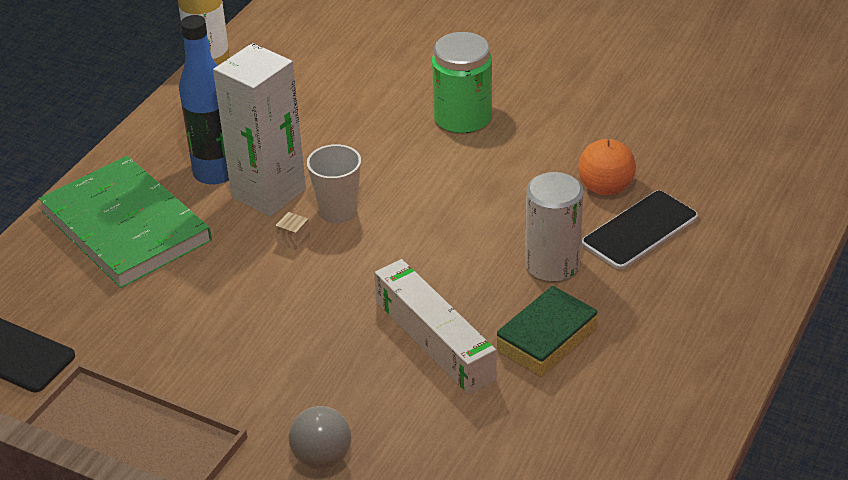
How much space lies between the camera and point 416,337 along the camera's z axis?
5.908ft

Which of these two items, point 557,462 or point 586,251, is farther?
point 586,251

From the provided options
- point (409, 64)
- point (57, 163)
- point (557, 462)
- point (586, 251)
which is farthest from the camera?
point (57, 163)

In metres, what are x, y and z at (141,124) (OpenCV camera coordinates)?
(-0.386, -0.158, 2.143)

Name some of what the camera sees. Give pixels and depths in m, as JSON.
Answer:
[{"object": "ball", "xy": [320, 437], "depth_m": 1.624}, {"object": "jar", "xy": [462, 82], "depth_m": 2.044}]

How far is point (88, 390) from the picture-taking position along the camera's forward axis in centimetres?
176.2

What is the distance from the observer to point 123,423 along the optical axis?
172.3 centimetres

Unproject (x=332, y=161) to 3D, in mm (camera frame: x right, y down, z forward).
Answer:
(-115, -99, 1972)

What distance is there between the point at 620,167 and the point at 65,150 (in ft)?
6.330

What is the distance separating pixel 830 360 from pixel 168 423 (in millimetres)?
1650

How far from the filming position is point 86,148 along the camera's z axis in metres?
3.565

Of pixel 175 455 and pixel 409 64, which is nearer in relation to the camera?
pixel 175 455

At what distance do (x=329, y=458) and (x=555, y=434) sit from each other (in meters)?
0.249

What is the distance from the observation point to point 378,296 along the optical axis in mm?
1848

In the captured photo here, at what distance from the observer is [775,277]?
1872 millimetres

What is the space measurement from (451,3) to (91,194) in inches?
25.77

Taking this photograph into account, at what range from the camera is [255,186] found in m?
1.967

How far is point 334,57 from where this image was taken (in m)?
2.251
